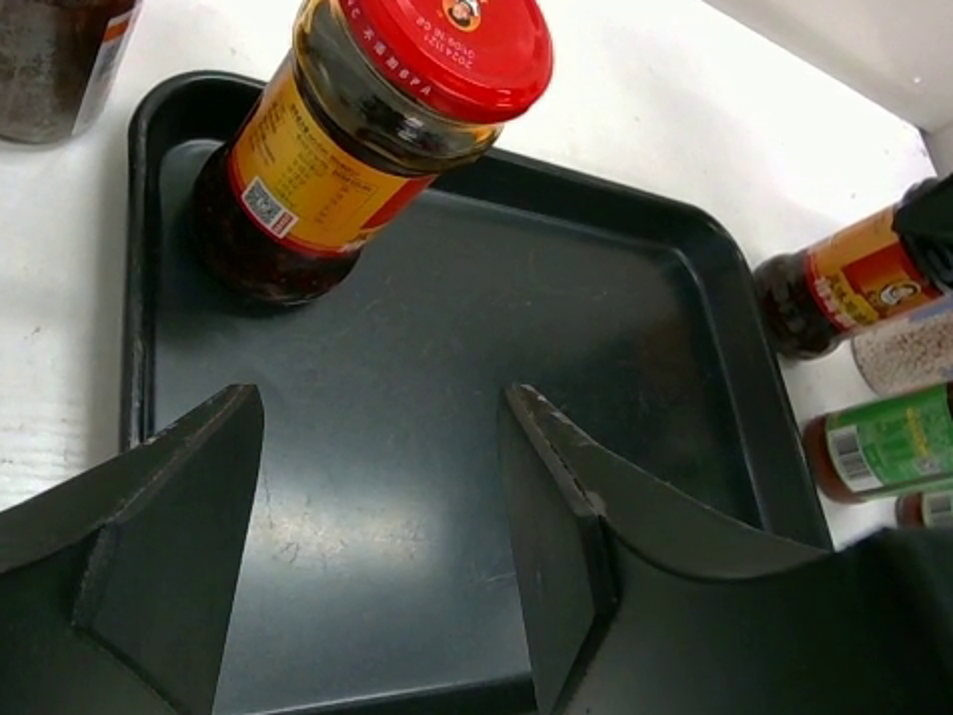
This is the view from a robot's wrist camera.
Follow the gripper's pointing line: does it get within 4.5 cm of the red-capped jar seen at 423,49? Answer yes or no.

yes

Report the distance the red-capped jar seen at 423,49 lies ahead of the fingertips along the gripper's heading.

8.5 cm

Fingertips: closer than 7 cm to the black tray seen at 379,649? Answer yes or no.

no

